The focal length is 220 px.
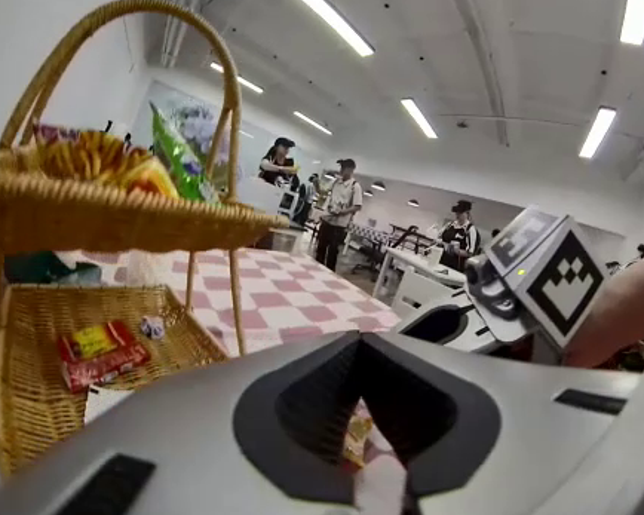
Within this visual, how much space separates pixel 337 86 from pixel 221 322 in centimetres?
401.6

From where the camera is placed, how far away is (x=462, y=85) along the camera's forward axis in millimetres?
2009

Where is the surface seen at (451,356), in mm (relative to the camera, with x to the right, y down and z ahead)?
(45, 37, 71)

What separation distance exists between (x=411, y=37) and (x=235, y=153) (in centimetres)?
292.7

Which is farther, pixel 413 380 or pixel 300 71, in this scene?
pixel 300 71

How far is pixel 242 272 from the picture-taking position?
0.587 m

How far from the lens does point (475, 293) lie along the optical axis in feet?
0.542

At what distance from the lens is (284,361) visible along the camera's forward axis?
75mm

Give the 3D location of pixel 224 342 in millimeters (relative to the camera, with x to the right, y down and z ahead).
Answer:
(-141, 125, 315)

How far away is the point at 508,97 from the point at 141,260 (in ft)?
11.711

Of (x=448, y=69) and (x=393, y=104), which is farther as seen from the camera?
(x=393, y=104)

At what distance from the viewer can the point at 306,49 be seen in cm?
239.5

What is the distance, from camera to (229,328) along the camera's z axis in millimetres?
349

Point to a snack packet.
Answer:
[355,431]

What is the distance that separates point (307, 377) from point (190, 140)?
342 mm

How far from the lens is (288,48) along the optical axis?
2.450 metres

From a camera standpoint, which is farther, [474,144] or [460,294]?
[474,144]

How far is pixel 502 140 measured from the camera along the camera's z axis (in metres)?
2.627
